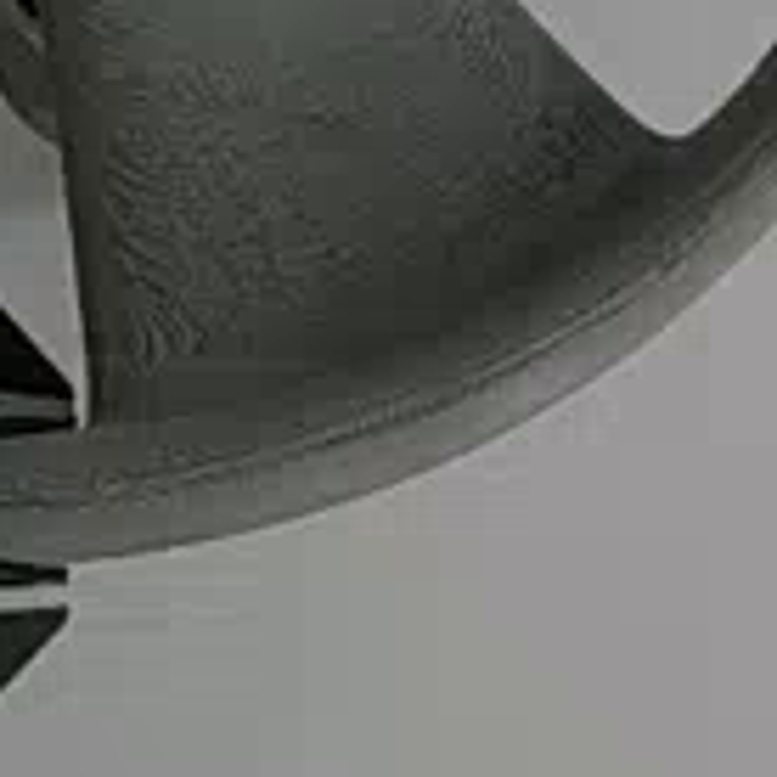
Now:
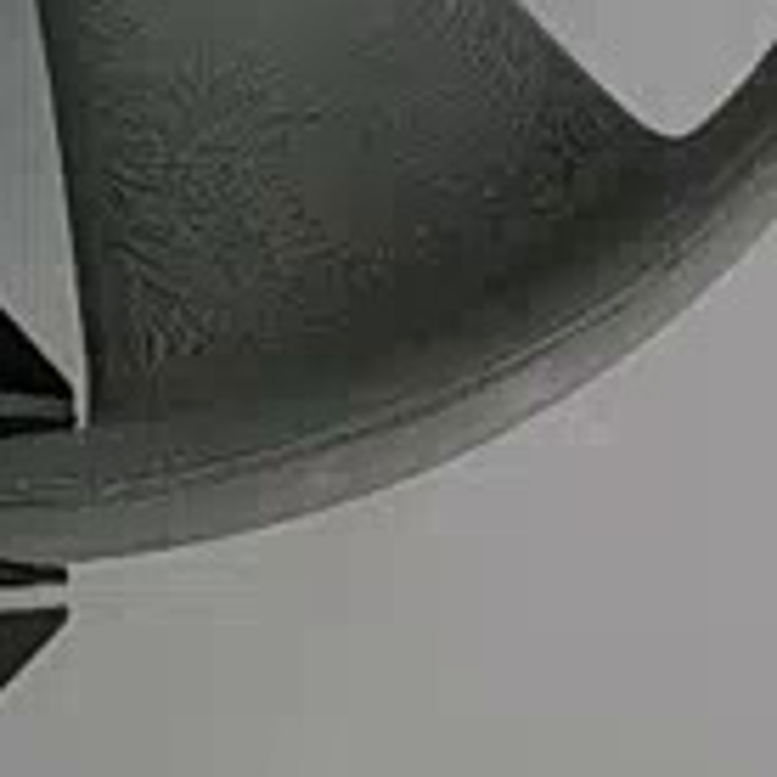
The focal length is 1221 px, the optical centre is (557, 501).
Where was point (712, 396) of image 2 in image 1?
[648, 496]
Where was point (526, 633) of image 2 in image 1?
[502, 693]
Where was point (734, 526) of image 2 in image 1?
[671, 601]
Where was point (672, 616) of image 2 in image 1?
[622, 676]
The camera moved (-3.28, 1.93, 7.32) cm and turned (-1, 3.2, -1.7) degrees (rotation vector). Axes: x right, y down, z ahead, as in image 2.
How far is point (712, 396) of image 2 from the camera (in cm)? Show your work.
Match in image 1: (648, 496)
Lens distortion: small
Without the rotation = (648, 496) rotated by (1, -3.2, 1.7) degrees = (580, 476)
Disparity in x = 580 − 712 = -132 px
Pixels from centre = 580 − 557 = 23 px
Depth = (focal length × move right − pixels from centre × move ahead) ÷ disparity = (1221 × (-3.28) − 23 × 7.32) ÷ (-132) = (-4004.88 − 168.36) ÷ (-132) = -4173.24 ÷ (-132) = 31.6 cm
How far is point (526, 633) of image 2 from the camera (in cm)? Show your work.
Match in image 1: (502, 693)
Lens distortion: small
Without the rotation = (502, 693) rotated by (1, -3.2, 1.7) degrees = (428, 669)
Disparity in x = 428 − 526 = -98 px
Pixels from centre = 428 − 557 = -129 px
Depth = (focal length × move right − pixels from centre × move ahead) ÷ disparity = (1221 × (-3.28) − (-129) × 7.32) ÷ (-98) = (-4004.88 − (-944.28)) ÷ (-98) = -3060.6 ÷ (-98) = 31.2 cm
